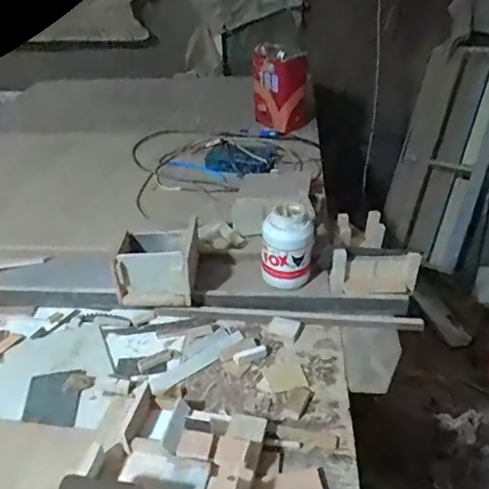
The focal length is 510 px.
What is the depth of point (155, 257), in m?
0.915
